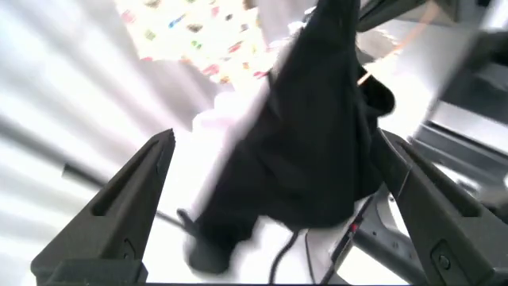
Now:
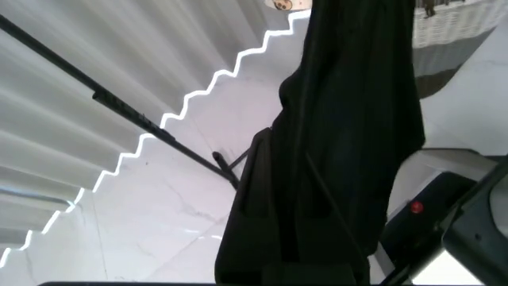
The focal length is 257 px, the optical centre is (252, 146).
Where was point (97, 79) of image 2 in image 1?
[57, 154]
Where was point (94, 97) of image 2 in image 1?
[70, 174]
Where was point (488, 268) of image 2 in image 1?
[383, 253]
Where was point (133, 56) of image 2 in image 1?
[94, 129]
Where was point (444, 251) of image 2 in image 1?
[354, 246]
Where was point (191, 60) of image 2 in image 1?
[150, 127]
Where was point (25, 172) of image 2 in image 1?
out of view
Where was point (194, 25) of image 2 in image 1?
[150, 96]
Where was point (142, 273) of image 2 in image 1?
out of view
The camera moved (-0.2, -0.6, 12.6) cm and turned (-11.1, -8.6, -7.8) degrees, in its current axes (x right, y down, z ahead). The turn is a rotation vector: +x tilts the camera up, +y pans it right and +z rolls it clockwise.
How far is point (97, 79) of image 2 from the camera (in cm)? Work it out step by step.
Same point in image 1: (57, 154)
Lens distortion: small
Corrected for the turn = (57, 154) rotated by (11.1, 8.6, 7.8) degrees = (112, 83)
Parallax in x = 112 - 97 = 15 px
Pixels from centre = 112 - 252 = -140 px
Depth = (focal length × move right - pixels from centre × move ahead) / parallax = (257 × (-0.2) - (-140) × 12.6) / 15 = (-51.4 - (-1764)) / 15 = 1712.6 / 15 = 114.2 cm
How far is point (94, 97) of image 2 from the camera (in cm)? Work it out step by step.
Same point in image 1: (70, 174)
Lens distortion: small
Corrected for the turn = (70, 174) rotated by (11.1, 8.6, 7.8) degrees = (123, 103)
Parallax in x = 123 - 94 = 29 px
Pixels from centre = 123 - 252 = -129 px
Depth = (focal length × move right - pixels from centre × move ahead) / parallax = (257 × (-0.2) - (-129) × 12.6) / 29 = (-51.4 - (-1625.4)) / 29 = 1574 / 29 = 54.3 cm
